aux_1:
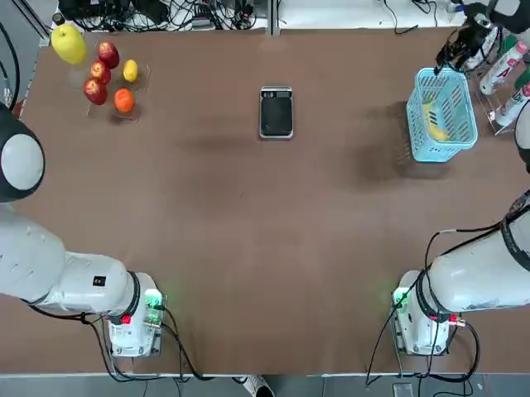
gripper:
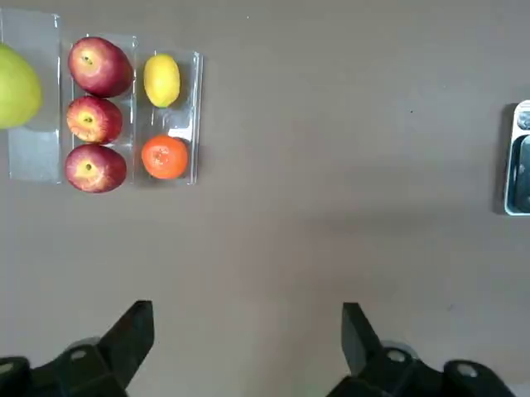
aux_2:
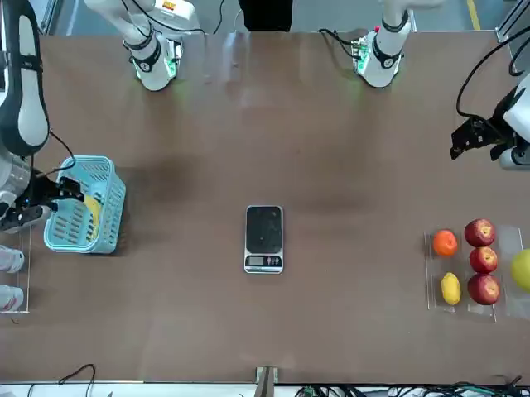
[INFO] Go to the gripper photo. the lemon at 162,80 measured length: 8.5 centimetres
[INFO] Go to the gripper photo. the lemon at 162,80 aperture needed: 5.9 centimetres
